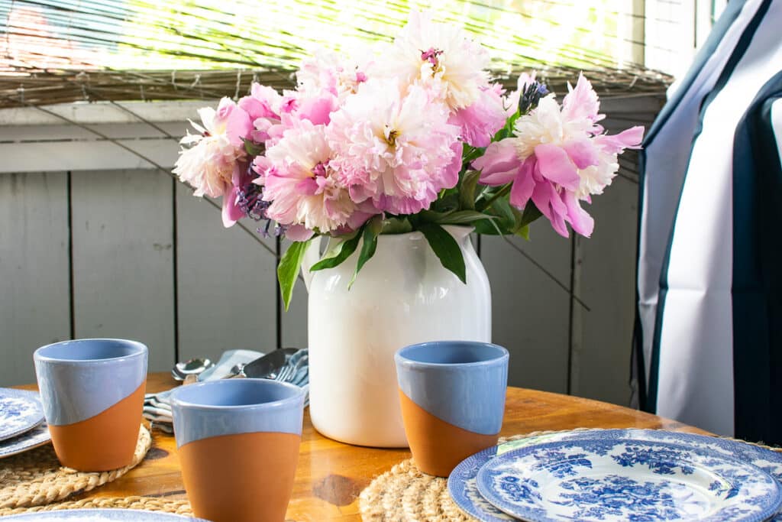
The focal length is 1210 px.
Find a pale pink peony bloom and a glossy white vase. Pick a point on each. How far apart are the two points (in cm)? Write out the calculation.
Pale pink peony bloom: at (559, 157), depth ≈ 104.4 cm
Glossy white vase: at (384, 329), depth ≈ 113.5 cm
Offset in the image plane ≈ 21.5 cm
Depth offset = 113.5 - 104.4 = 9.1 cm
Total distance = √(offset in the image plane² + depth offset²) = √(21.5² + 9.1²) = 23.3 cm
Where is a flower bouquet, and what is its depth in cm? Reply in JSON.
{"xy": [404, 150], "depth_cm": 101.3}
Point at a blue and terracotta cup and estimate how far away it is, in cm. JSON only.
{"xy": [450, 400], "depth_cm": 102.0}
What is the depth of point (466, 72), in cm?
105.9
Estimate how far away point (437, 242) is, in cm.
112.8
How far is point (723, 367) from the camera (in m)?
1.476
